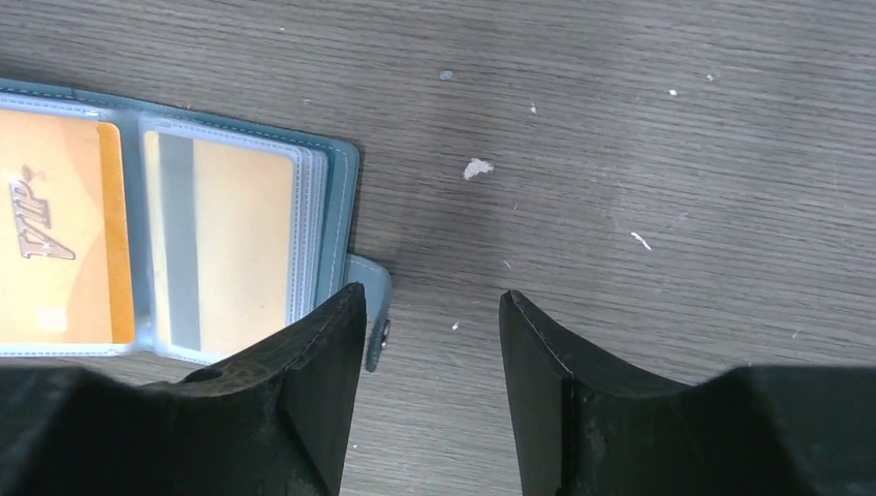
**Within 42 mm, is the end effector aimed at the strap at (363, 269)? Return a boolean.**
true

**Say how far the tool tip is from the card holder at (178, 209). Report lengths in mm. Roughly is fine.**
96 mm

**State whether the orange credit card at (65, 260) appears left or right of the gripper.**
left

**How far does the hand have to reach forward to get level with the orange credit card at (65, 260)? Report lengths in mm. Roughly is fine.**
16 mm

